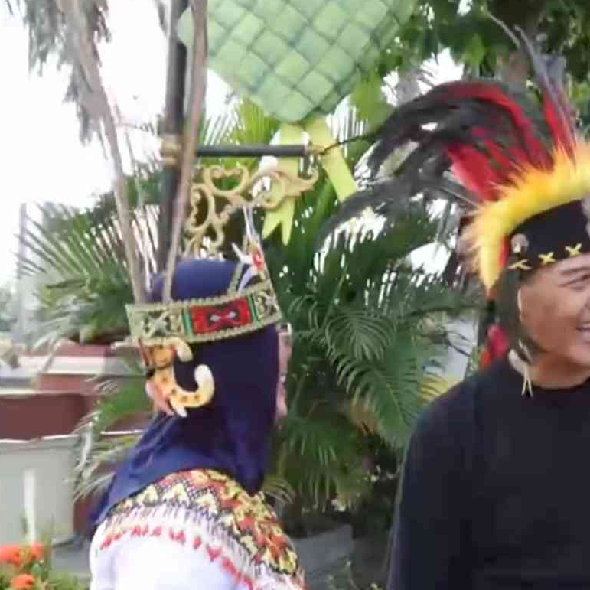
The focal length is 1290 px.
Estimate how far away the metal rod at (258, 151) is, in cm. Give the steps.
Opposite edges: (196, 151), (307, 151)
Actual span ≈ 17.2 cm
Span in pixels = 307 - 196 = 111 px
Depth = focal length · actual span / span in pixels = 1290 · 17.2 / 111 = 199.9 cm
